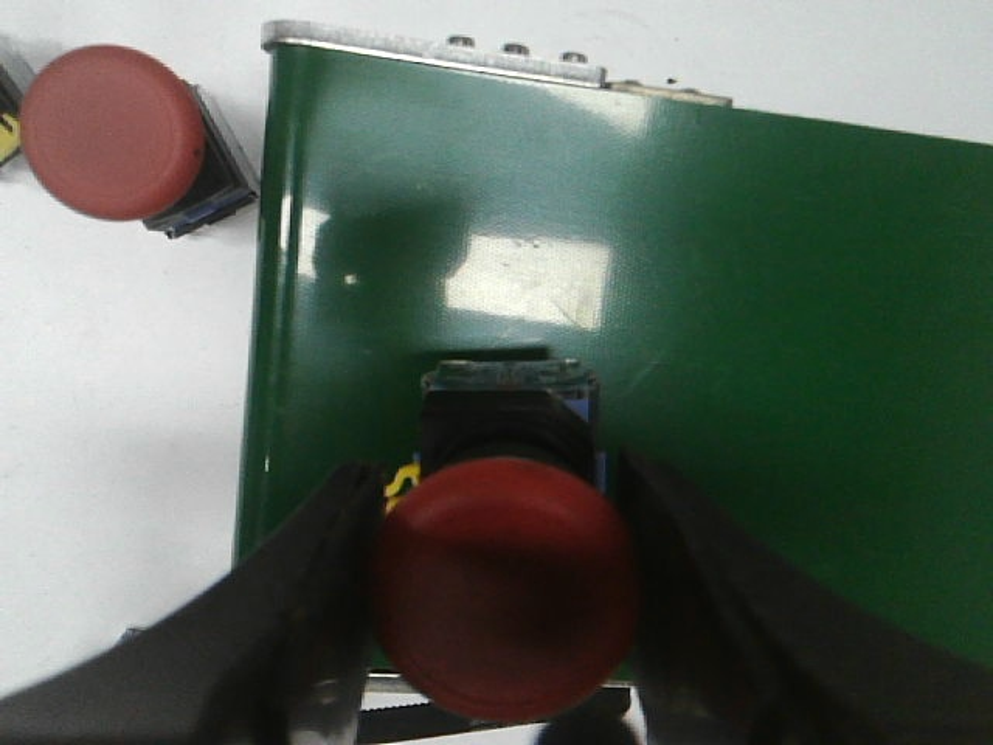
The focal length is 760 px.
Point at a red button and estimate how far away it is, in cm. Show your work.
Pixel: (112, 124)
Edges: (112, 47), (112, 218)
Size in pixels = 218 − 47 = 171 px
Real size ≈ 3.7 cm
Distance from the camera = focal length × real size / size in pixels = 760 × 3.7 / 171 = 16.4 cm
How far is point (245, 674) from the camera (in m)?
0.065
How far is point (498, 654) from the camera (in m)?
0.103
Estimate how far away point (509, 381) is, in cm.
13.7
